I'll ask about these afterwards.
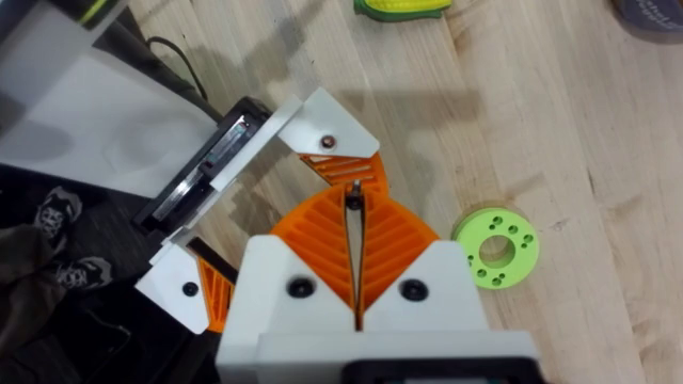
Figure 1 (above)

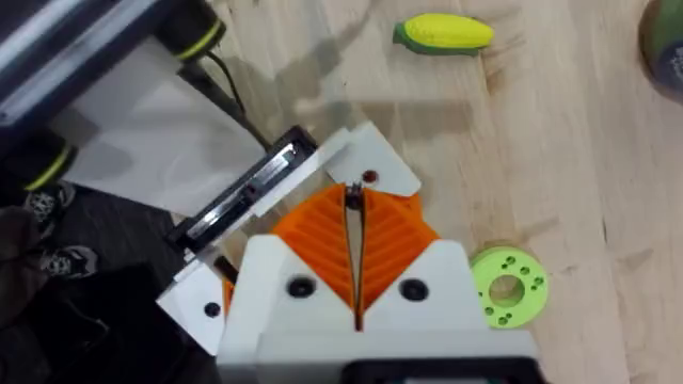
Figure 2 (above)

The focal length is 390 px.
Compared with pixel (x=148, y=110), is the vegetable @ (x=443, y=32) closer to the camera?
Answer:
No
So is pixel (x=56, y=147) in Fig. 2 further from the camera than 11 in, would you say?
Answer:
No
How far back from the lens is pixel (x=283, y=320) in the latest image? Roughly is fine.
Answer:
The depth is 4 in.
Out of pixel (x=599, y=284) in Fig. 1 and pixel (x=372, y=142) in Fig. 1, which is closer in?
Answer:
It looks like pixel (x=372, y=142) in Fig. 1 is nearer.
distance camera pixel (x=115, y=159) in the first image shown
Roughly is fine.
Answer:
Its depth is about 7 in.
